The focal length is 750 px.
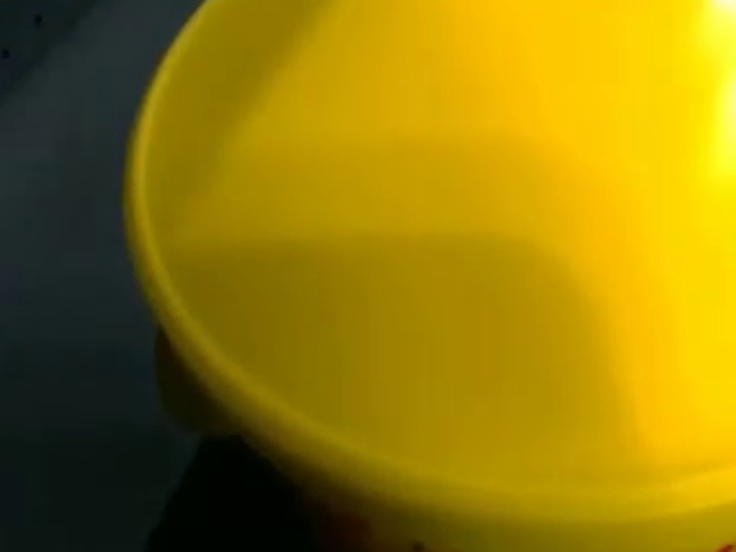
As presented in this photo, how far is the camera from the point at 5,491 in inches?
10.82

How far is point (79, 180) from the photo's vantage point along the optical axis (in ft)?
1.172

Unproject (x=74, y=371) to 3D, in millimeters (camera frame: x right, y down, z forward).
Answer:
(-112, 37, 300)

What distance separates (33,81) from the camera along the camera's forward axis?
392mm

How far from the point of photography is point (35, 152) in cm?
36.8

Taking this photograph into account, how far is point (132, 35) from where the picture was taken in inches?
16.41

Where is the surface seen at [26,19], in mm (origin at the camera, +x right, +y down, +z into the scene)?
(-164, -124, 379)

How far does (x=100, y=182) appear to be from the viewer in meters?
0.356

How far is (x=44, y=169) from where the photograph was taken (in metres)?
0.362

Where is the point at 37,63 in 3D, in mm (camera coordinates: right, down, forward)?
(-165, -107, 394)

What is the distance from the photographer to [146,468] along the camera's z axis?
0.278 meters

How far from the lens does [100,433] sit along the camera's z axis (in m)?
0.285
